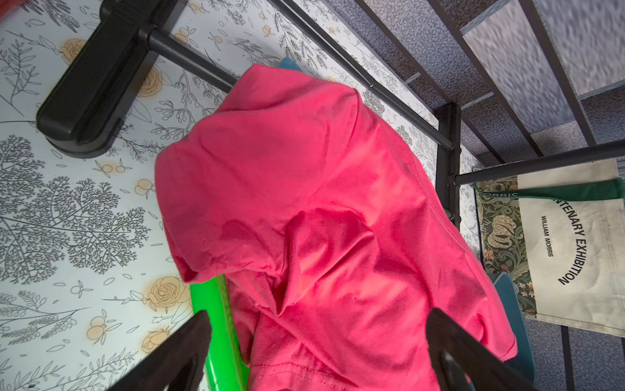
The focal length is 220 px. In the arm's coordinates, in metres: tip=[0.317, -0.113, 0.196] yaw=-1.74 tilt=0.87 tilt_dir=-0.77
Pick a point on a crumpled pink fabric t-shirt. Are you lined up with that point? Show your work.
Crumpled pink fabric t-shirt: pixel (322, 203)
Spot straight below the gripper: (245, 284)
Error right in the image: about 0.070 m
Error up in the image: about 0.068 m
Image right, in the arm's axes = (cos(yaw), sin(yaw)) = (cos(-1.74), sin(-1.74)) = (-0.168, -0.986)
Image up, in the arm's axes = (-sin(yaw), cos(yaw)) = (0.986, -0.168)
Move = error right * image right + error up * image up = 0.070 * (-0.168, -0.986) + 0.068 * (0.986, -0.168) = (0.055, -0.080) m
New position = tip + move = (0.317, -0.113) + (0.055, -0.080) = (0.372, -0.193) m
Distance to move = sqrt(0.055^2 + (-0.080)^2) = 0.097 m
Lined up (within 0.02 m)? 0.097 >= 0.02, so no
